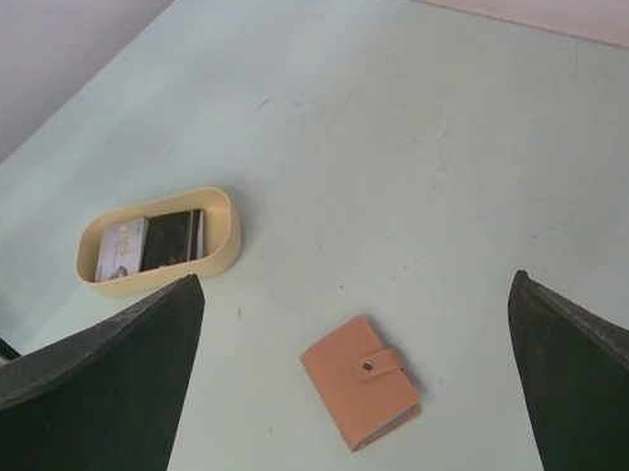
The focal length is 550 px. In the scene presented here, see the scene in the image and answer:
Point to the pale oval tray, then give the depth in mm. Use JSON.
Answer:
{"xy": [222, 210], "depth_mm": 670}

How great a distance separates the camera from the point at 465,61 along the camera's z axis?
2.336 feet

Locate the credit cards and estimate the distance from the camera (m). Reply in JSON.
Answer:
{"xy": [175, 234], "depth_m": 0.664}

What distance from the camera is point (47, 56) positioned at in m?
0.899

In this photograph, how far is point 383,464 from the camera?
484 mm

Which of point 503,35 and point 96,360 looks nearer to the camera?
point 96,360

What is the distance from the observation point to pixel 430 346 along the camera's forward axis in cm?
52.6

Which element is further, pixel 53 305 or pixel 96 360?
pixel 53 305

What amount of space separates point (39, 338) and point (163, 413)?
61.2 cm

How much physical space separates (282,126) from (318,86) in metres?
0.081

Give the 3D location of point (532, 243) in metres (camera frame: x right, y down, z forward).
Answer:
(0.229, 0.009, 0.553)

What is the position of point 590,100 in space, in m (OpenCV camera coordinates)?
(0.335, -0.164, 0.628)

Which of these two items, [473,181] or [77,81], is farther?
[77,81]

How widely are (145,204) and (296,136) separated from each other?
0.681ft

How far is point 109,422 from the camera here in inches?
3.80

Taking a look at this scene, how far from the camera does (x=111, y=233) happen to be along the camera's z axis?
0.683 meters

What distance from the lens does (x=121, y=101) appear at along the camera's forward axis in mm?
854

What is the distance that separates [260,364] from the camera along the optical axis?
22.29 inches

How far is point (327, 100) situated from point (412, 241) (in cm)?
25.8
